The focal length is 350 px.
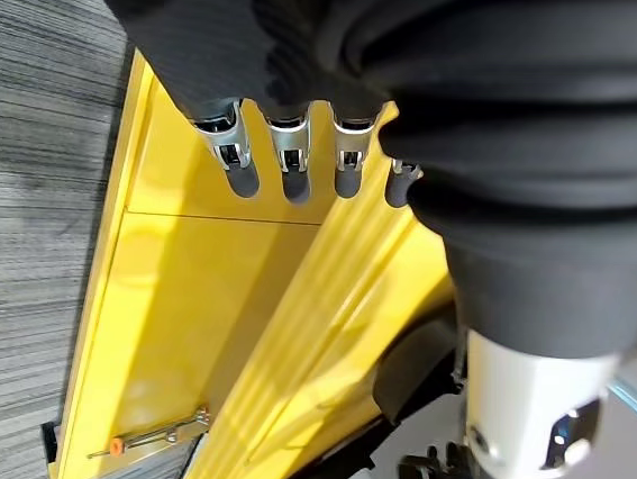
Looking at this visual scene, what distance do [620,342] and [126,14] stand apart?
0.376 ft

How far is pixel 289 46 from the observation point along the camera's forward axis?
7.3cm

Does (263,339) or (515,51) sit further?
(263,339)

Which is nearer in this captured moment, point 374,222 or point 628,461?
point 374,222

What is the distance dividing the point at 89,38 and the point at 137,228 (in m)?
0.293

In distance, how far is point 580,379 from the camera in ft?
0.243

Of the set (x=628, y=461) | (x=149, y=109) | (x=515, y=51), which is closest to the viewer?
(x=515, y=51)

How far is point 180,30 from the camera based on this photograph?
7.3cm

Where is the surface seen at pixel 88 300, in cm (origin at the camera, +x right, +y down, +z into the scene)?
(-37.1, 9.9, 56.0)

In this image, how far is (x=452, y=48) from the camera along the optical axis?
4.9cm

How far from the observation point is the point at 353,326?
221 mm

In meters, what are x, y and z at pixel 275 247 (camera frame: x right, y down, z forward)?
(-0.087, 0.018, 0.713)

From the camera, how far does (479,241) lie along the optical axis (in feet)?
0.202

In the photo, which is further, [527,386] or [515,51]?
[527,386]

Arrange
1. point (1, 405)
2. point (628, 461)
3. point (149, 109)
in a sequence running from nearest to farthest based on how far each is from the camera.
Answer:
point (149, 109)
point (628, 461)
point (1, 405)

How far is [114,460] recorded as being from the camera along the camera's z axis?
77.5cm

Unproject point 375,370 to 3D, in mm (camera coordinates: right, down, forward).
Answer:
(54, 124, 324)

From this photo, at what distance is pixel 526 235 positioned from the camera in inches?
2.22

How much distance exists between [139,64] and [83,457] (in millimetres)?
783

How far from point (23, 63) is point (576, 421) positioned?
0.700 meters

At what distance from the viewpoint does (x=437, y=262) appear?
23.1cm

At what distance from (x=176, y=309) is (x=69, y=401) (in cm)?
26.9

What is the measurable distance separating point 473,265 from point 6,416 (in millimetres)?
1095
